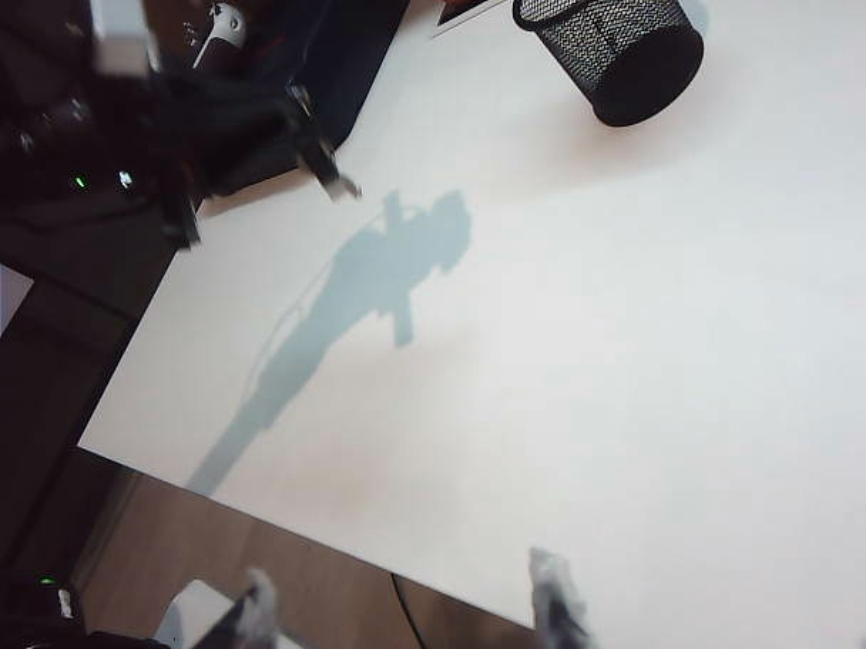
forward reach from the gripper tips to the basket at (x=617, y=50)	40.2 cm
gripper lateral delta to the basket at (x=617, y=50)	10.1 cm right
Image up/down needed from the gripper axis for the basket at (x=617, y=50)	Up
